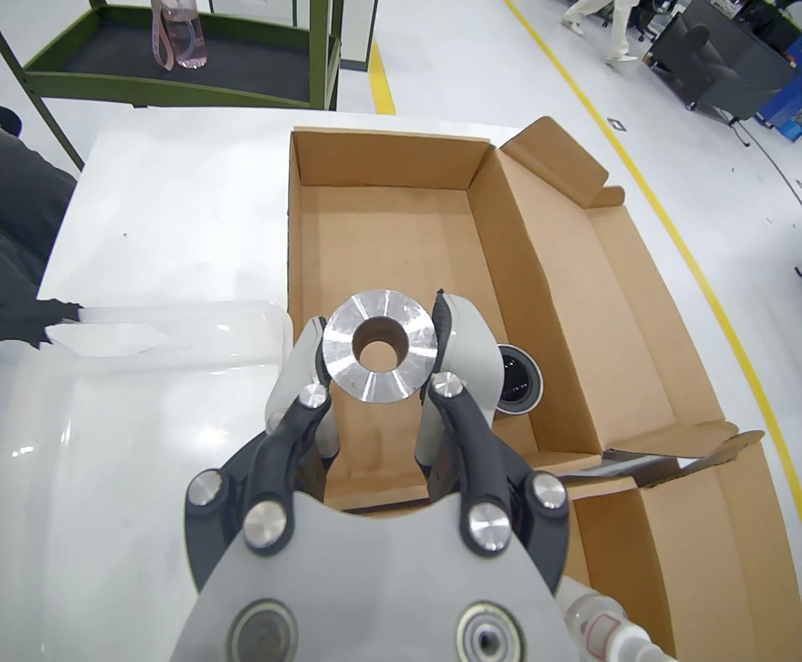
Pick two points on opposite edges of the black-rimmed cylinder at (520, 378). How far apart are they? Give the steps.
True size ~ 4.7 cm
Edge pixels: (519, 415), (521, 350)
Size in the image = sqrt((521 - 519)**2 + (415 - 350)**2) = 65 px
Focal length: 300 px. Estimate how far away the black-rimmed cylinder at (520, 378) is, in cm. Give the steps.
Depth = focal length * true size / size in the image = 300 * 4.7 / 65 = 21.7 cm
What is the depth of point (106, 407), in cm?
22.8
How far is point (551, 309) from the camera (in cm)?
24.9
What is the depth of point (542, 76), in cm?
192.1
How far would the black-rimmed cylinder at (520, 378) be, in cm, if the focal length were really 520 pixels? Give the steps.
Depth = focal length * true size / size in the image = 520 * 4.7 / 65 = 37.6 cm
